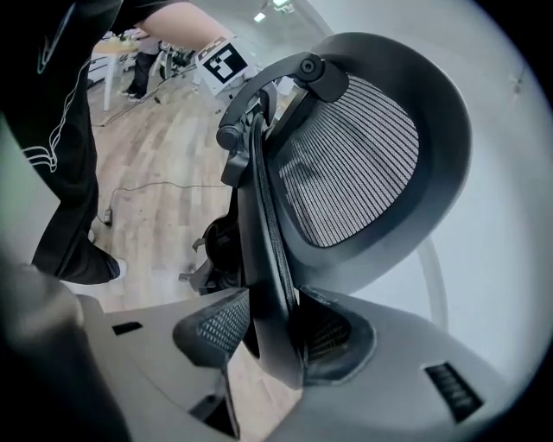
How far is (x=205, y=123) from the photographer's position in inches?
61.63

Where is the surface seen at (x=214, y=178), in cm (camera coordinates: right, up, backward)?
(-66.4, 46.7, -129.5)

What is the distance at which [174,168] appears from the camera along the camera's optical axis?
3.284 feet

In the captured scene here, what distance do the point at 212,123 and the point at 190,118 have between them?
369 mm

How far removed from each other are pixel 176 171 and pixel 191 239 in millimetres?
685

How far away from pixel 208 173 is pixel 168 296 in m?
1.191

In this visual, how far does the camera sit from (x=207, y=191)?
3.855 feet

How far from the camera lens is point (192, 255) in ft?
2.799

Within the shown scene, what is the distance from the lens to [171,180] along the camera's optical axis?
0.946 metres

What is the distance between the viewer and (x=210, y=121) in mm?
1670

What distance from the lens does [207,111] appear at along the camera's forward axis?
174.8 centimetres

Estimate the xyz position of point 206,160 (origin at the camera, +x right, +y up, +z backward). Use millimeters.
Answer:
(-802, 702, -1308)

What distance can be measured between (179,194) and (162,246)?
0.466 metres

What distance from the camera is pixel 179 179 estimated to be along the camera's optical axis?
100.5cm
